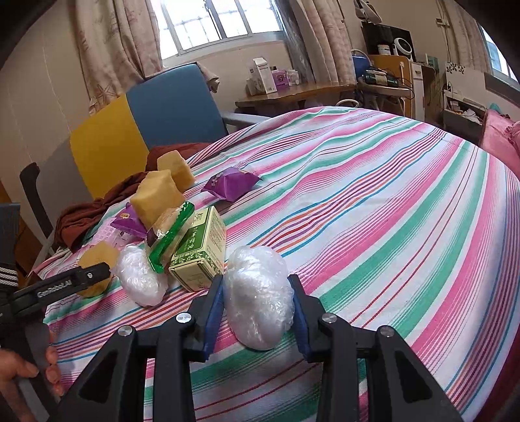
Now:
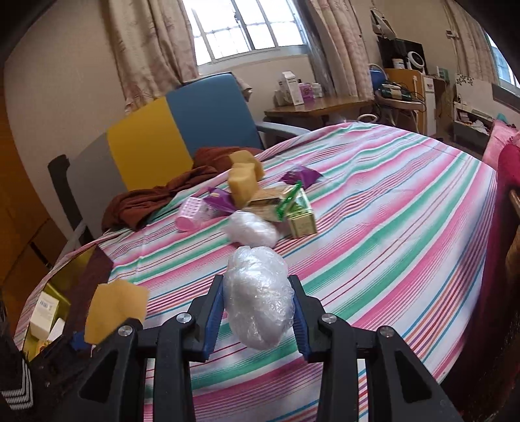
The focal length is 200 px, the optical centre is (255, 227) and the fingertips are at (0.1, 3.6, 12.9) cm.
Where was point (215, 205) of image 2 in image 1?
[125, 228]
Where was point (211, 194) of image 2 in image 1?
[120, 216]
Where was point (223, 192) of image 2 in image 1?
[134, 211]
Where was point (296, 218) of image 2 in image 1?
[179, 268]
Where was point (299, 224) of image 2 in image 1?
[187, 275]
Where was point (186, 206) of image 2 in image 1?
[101, 230]
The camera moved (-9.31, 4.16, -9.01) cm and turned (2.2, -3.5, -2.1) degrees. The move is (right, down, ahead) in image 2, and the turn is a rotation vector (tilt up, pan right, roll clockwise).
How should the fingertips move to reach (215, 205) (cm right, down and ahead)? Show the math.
Match in image 1: (125, 228)
Lens distortion: too large to triangulate
Estimated depth ≈ 32.8 cm
Right of the camera = (x − centre x) × depth ÷ focal length = (215 − 255) × 32.8 ÷ 200 = -6.6 cm
Down from the camera = (y − centre y) × depth ÷ focal length = (205 − 227) × 32.8 ÷ 200 = -3.6 cm
From the fingertips = (right, down, depth) − fingertips = (-6.6, -3.6, 32.8) − (0.1, 3.6, 12.9) = (-6.7, -7.2, 19.9) cm
Between the fingers? no
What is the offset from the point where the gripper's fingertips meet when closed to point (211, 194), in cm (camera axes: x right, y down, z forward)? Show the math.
Match in image 1: (120, 216)
Lens distortion: too large to triangulate
Estimated depth ≈ 33.3 cm
Right of the camera ≈ -7.5 cm
Down from the camera ≈ -5.5 cm
From the fingertips = (right, down, depth) − fingertips = (-7.5, -5.5, 33.3) − (0.1, 3.6, 12.9) = (-7.6, -9.1, 20.4) cm
Between the fingers? no
